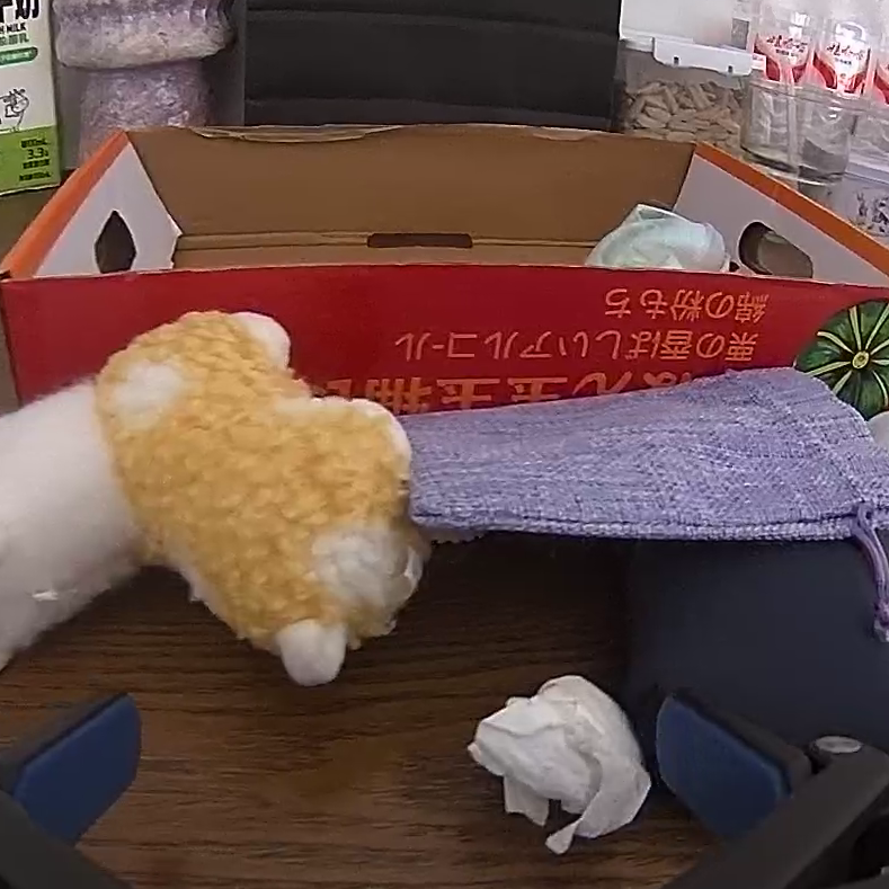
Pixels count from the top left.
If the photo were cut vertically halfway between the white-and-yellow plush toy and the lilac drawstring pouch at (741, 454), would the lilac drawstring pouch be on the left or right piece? right
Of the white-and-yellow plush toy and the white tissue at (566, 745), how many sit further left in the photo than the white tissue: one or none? one
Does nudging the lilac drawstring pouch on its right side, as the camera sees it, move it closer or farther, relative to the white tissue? closer
